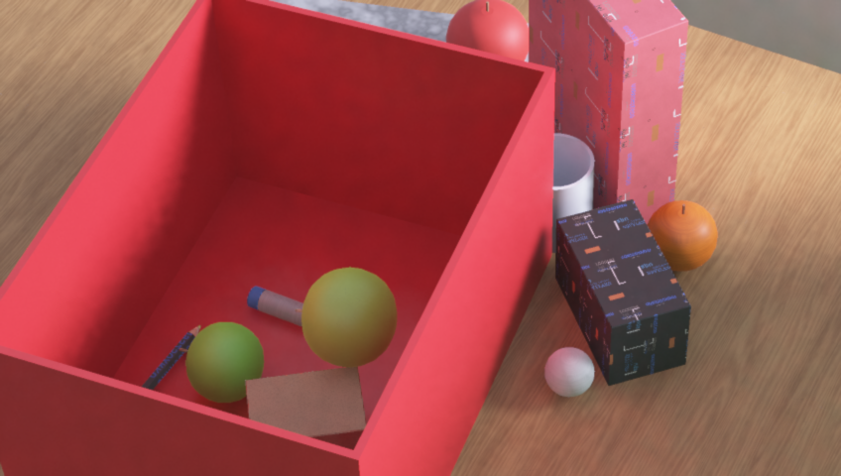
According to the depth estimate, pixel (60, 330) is 161 cm from the camera.
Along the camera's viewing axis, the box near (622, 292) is 168 cm out.
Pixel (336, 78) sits 174 cm from the camera.
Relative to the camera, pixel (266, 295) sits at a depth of 176 cm.
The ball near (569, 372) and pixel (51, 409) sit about 42 cm from each other.
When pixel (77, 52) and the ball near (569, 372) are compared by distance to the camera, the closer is the ball near (569, 372).
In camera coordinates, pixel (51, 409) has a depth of 150 cm.
